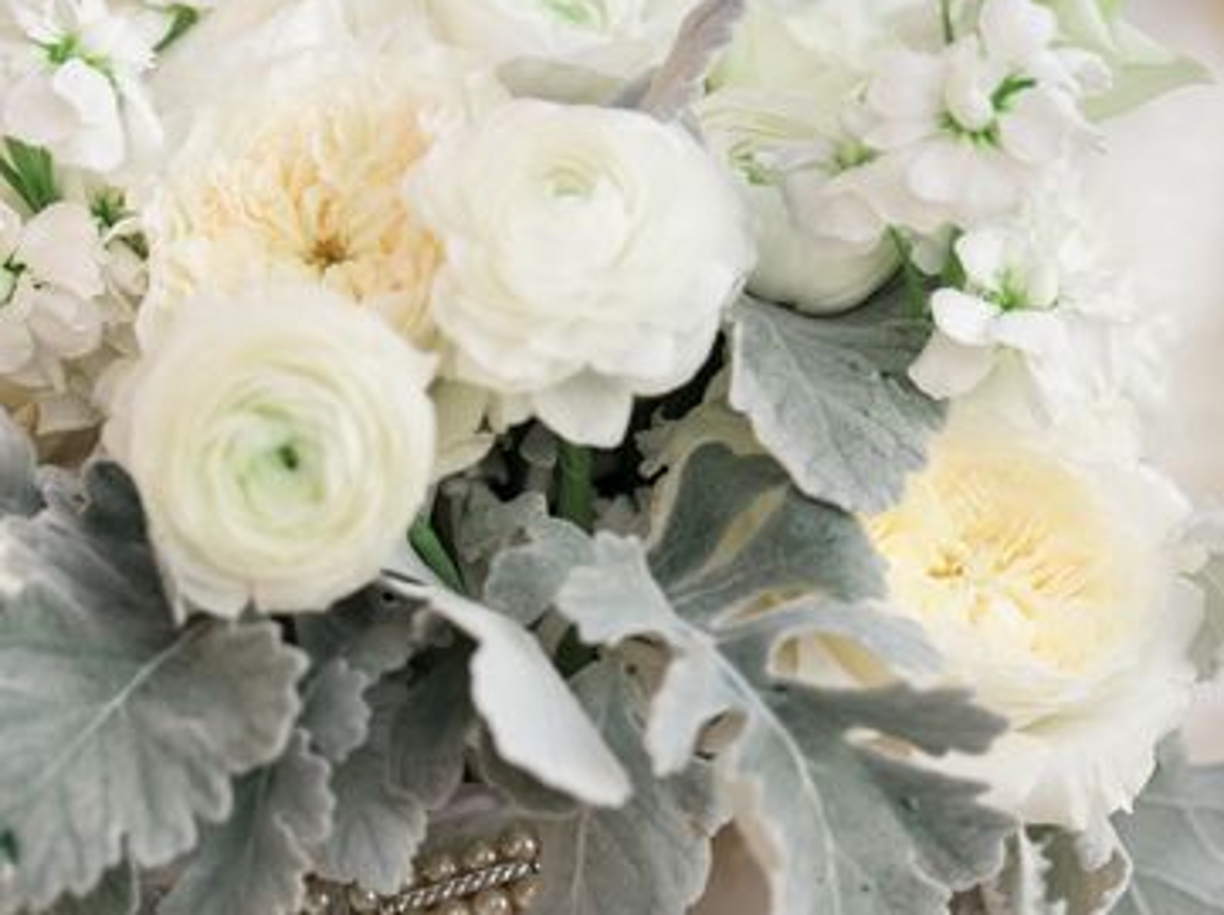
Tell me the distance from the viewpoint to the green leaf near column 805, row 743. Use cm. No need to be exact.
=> 70
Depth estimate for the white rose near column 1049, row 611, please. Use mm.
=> 750
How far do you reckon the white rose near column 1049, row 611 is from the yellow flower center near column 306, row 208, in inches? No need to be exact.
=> 7
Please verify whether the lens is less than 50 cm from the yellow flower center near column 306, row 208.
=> no
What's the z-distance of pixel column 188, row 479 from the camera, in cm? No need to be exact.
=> 69
